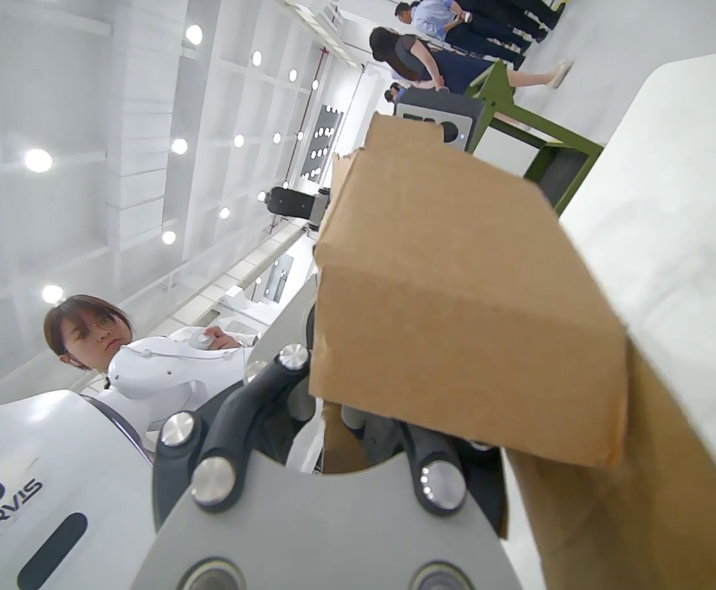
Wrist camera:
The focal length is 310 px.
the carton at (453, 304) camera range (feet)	0.2
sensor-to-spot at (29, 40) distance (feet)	6.9
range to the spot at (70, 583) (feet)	0.8
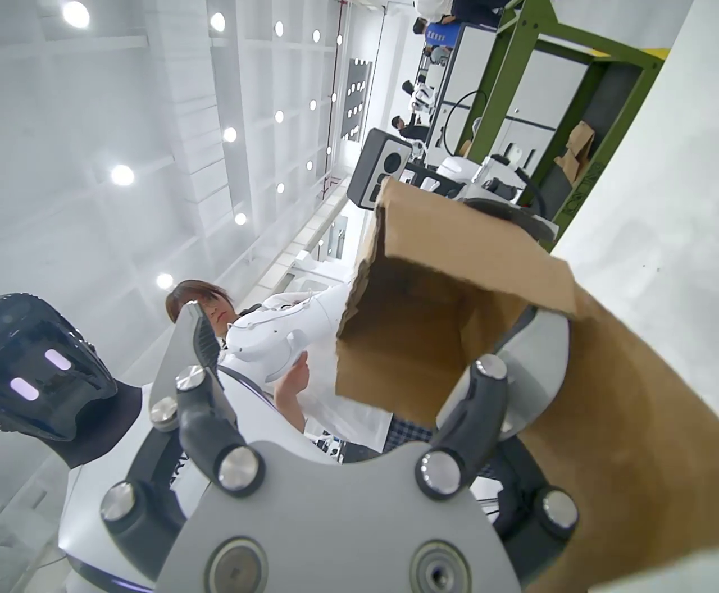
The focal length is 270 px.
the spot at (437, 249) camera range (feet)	0.3
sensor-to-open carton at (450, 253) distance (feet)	0.3
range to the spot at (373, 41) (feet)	16.9
